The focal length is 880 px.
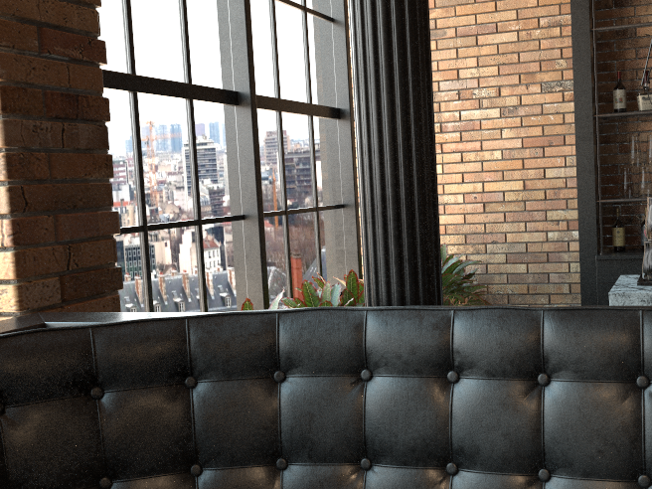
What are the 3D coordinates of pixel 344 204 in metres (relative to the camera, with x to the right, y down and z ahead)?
(0.11, -0.24, 5.18)

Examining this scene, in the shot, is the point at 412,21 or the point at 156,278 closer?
the point at 412,21

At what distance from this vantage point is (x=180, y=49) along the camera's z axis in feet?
11.9

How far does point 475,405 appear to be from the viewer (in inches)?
64.8

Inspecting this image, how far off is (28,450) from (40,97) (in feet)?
4.03

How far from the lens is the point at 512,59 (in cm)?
596

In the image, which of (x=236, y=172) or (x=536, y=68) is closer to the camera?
(x=236, y=172)

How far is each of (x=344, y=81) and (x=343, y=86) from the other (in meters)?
0.03

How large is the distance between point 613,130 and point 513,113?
760mm

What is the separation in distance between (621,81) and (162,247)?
12.9ft

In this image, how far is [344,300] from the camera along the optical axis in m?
4.00

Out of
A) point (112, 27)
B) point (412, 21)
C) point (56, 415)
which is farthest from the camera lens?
point (112, 27)

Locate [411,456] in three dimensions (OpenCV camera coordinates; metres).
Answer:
(0.17, 0.41, 1.69)

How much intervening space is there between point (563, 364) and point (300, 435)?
54 cm

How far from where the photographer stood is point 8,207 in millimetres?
2440

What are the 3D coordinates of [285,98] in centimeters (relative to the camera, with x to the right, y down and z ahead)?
(-20, -74, 452)

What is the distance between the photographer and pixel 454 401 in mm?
1672

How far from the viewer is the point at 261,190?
4068 millimetres

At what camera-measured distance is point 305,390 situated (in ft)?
5.80

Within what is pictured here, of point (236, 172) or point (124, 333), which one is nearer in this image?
point (124, 333)

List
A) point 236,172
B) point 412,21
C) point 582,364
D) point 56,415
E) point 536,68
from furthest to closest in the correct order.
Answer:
point 536,68 > point 236,172 > point 412,21 > point 56,415 > point 582,364

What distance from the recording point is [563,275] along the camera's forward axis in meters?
5.95

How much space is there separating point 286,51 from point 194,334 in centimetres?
299
